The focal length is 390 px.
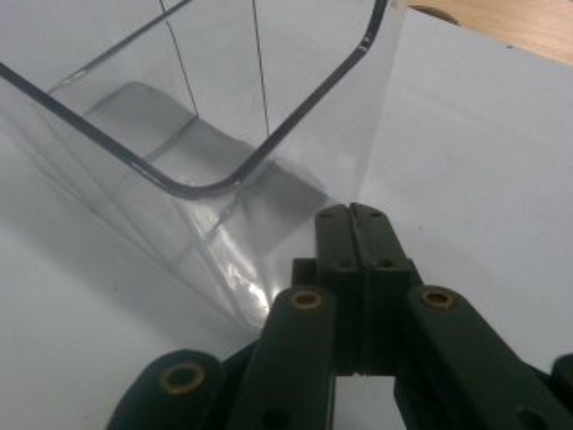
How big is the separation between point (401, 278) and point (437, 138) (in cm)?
11.2

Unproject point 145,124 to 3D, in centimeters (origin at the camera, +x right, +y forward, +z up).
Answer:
(-6.3, 17.9, 4.1)

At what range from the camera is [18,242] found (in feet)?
0.49

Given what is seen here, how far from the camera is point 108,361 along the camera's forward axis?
0.419ft

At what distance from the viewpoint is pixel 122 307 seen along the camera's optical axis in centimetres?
13.6

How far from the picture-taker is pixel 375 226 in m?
0.10

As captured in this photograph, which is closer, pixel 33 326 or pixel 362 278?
pixel 362 278

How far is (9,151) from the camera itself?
17.3 centimetres

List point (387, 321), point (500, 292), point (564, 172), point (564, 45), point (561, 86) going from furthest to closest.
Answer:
point (564, 45) > point (561, 86) > point (564, 172) > point (500, 292) > point (387, 321)

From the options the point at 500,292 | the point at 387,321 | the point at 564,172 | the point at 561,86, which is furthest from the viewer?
the point at 561,86

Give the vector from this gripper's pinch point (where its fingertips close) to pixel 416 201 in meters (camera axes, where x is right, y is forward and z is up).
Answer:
(0.035, 0.041, 0.012)

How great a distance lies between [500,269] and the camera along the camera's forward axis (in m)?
0.14

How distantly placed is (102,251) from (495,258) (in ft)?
0.47

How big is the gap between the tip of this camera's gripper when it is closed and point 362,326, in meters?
0.04

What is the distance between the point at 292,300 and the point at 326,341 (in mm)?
13

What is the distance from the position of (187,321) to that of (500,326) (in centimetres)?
10.6

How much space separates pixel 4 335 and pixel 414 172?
15.9 cm

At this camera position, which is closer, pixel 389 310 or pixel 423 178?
pixel 389 310

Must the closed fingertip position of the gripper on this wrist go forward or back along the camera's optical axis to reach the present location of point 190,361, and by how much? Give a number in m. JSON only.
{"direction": "back", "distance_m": 0.052}

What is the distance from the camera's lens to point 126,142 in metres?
0.17

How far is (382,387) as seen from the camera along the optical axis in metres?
0.12

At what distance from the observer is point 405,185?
0.16 m

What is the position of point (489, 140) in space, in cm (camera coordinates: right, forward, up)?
(9.0, 16.6, 3.3)

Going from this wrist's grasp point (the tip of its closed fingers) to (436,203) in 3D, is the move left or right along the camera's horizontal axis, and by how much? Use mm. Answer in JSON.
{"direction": "right", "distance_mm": 43}

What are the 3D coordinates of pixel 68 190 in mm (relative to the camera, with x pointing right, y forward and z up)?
(-85, 158, 9)

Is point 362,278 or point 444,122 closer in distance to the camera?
point 362,278

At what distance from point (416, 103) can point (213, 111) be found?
94mm
